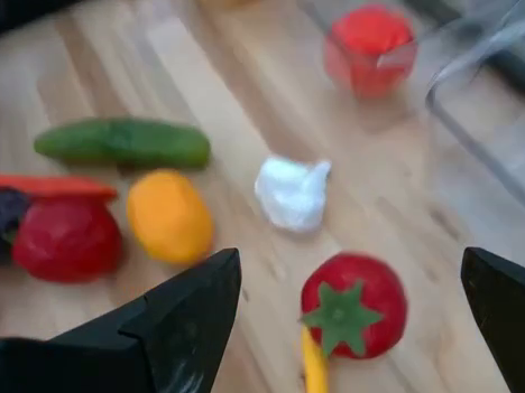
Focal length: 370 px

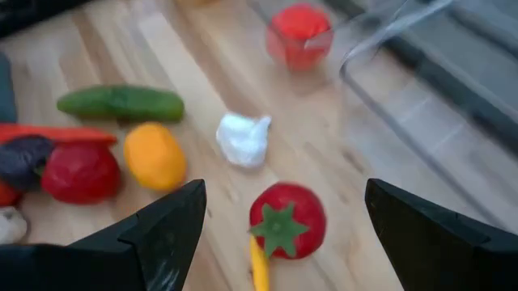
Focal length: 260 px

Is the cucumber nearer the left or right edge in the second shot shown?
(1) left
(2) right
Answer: (1) left
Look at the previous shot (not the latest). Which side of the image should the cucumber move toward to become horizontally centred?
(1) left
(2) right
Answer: (2) right
